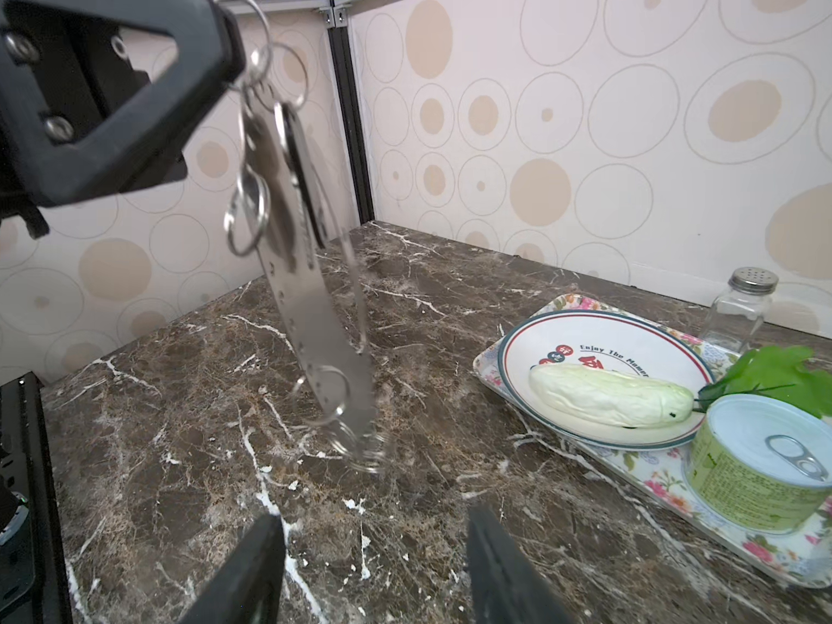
gripper tip distance to the can @ (x=739, y=496): 318 mm.
